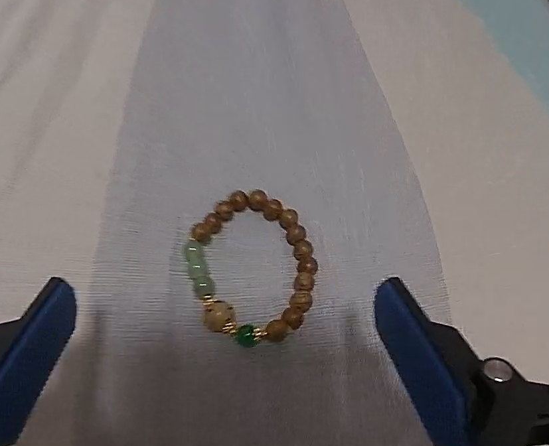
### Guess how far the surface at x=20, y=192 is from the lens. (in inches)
I'd estimate 6.2 inches.

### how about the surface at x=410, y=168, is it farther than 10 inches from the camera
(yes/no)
no

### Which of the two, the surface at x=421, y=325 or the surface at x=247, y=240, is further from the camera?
My answer is the surface at x=247, y=240.

